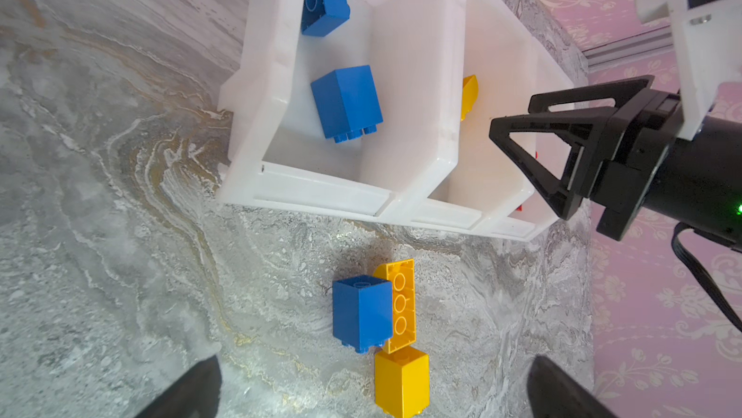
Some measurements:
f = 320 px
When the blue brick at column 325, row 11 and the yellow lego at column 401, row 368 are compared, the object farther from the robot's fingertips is the blue brick.
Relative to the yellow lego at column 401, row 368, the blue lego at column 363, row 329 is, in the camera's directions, 2.7 cm to the left, 3.8 cm up and 2.5 cm back.
